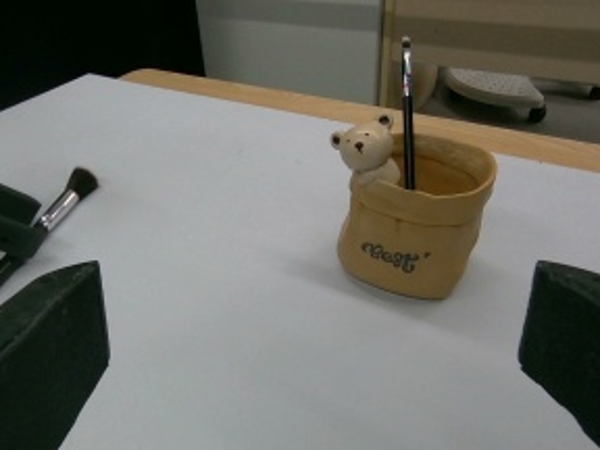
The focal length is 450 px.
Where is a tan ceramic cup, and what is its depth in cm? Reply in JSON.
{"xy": [409, 232], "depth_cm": 24.3}
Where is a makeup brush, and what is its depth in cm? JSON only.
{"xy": [80, 182], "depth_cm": 39.5}
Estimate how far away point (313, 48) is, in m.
1.548
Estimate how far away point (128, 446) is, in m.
0.217
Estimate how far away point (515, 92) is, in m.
1.675
